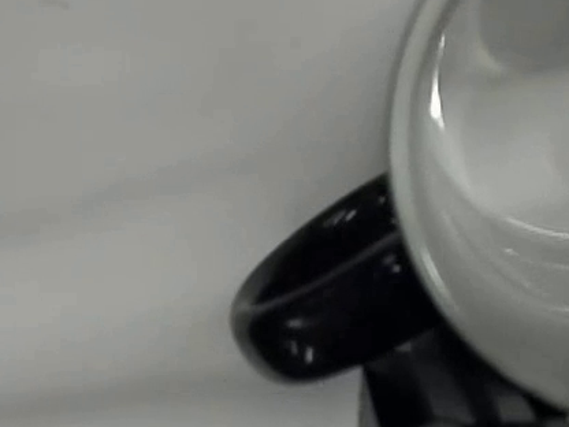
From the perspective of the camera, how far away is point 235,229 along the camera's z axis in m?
0.25

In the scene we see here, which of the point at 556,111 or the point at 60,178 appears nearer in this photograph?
the point at 556,111

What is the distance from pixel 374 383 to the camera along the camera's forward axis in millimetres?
163

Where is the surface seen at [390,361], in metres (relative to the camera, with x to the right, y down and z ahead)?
(0.017, 0.024, 0.164)

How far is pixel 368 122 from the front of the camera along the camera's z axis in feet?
0.77

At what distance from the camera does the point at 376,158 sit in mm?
237

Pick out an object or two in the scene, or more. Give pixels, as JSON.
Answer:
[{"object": "handle", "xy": [339, 305]}]

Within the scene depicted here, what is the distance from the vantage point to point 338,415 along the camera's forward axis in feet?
0.83

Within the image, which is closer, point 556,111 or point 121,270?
point 556,111

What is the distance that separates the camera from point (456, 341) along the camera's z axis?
16.1cm

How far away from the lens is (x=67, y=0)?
240 millimetres

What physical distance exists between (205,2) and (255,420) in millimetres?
105

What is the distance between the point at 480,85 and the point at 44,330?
0.13 metres

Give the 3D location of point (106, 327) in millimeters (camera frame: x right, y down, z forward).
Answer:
(-46, 30, 257)

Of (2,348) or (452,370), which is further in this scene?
(2,348)

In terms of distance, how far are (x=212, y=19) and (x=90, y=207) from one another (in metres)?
0.06

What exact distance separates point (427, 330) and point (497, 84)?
74 millimetres

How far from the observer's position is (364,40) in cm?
23.1
